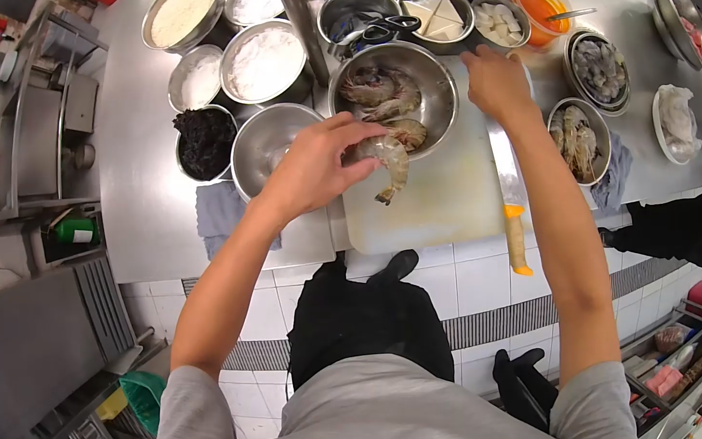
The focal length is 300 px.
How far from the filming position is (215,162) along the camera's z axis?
449 millimetres

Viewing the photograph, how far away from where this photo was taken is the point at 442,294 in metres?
1.371

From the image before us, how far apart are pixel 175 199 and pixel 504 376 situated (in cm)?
158.9

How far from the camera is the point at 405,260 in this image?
1315 mm

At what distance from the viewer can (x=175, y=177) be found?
544 mm

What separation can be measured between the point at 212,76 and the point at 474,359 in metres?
1.673

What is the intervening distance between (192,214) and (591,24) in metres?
1.045

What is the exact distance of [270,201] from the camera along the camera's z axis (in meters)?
0.292

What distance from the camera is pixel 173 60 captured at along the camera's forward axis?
20.63 inches

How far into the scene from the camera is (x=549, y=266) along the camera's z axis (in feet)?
0.936

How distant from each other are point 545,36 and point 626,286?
1907 millimetres

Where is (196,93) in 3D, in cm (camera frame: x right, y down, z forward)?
(-30.7, -24.1, 48.4)

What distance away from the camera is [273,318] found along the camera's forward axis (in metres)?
1.420

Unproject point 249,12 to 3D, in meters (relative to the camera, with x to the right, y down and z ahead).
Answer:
(-0.203, -0.383, 0.432)

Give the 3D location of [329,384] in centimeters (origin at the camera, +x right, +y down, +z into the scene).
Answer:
(-3.6, 23.4, 37.8)

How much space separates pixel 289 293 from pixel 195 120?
3.631 feet

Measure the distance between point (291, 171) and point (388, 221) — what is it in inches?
10.24

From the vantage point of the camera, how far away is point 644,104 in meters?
0.468

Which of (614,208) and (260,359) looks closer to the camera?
(614,208)
